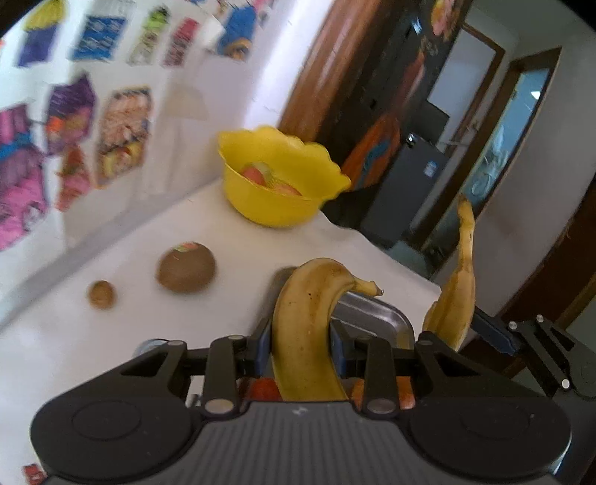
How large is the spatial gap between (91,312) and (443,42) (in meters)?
1.468

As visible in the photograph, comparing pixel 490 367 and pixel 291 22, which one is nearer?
pixel 291 22

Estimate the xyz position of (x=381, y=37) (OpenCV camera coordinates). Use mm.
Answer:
(202, -553, 505)

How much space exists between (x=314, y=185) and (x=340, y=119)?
0.965 feet

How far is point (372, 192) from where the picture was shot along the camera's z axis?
138.5 centimetres

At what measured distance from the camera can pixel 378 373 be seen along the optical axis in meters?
0.075

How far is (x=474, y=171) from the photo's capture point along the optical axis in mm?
1869

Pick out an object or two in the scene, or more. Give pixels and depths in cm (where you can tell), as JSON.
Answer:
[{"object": "white table", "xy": [112, 336], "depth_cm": 20.3}, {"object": "large brown fruit", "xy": [186, 267], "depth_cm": 26.1}, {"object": "metal tray", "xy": [376, 313], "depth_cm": 36.9}, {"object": "yellow bowl", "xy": [283, 179]}, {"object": "yellow banana", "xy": [306, 317], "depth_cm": 13.9}]

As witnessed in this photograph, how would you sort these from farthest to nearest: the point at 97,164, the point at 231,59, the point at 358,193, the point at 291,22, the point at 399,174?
the point at 399,174
the point at 358,193
the point at 291,22
the point at 231,59
the point at 97,164

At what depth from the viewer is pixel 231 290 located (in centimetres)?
31.2

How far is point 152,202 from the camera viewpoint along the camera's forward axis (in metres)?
0.340

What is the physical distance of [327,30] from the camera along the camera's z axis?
36.9cm

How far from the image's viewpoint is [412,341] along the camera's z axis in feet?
1.102

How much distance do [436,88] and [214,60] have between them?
7.154 feet

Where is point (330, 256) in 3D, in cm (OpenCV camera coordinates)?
(4.9, -0.4, 45.0)

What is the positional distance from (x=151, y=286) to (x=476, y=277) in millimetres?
1366

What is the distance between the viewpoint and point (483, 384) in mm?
58

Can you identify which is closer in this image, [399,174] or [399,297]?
[399,297]
